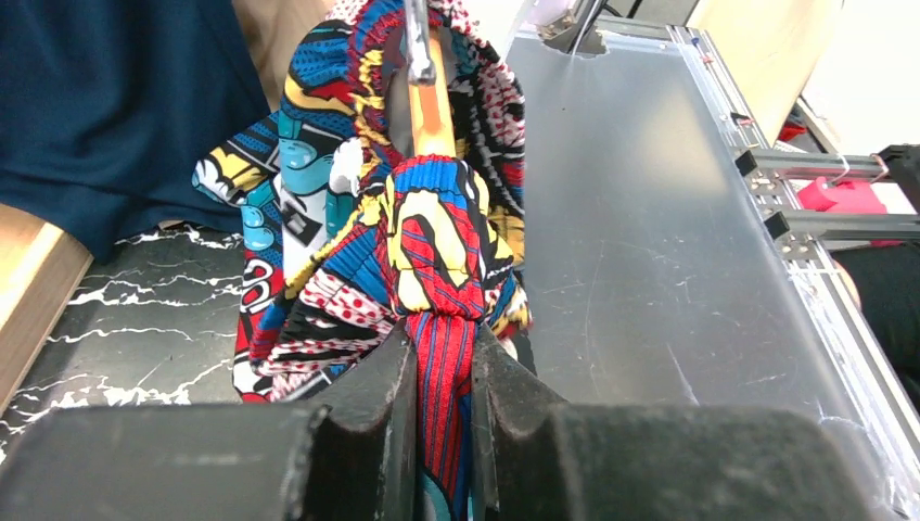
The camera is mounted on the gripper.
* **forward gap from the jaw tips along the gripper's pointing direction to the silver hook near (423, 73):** 4 centimeters
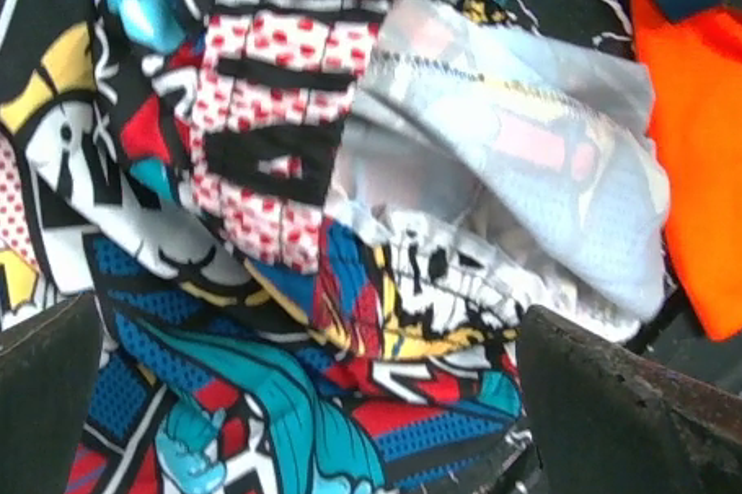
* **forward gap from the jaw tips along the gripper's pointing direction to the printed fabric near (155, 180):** 4 centimeters
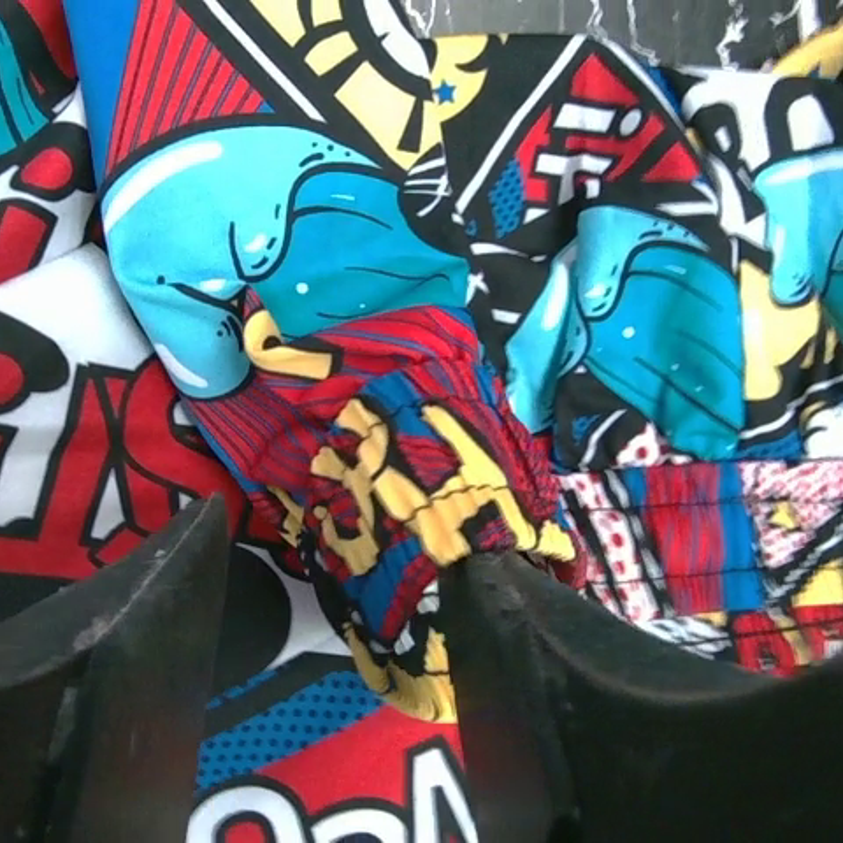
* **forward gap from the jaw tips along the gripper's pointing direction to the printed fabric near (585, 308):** 7 centimeters
